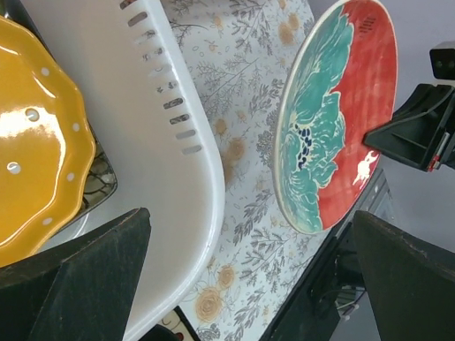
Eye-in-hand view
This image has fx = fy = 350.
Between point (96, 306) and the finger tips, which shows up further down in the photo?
In the photo, point (96, 306) appears further down.

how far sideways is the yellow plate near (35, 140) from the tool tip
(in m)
Roughly 0.167 m to the left for the yellow plate near (35, 140).

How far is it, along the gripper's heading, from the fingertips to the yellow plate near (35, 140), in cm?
About 10.6 cm, forward only.

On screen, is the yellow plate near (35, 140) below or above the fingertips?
In the shot, the yellow plate near (35, 140) is above the fingertips.

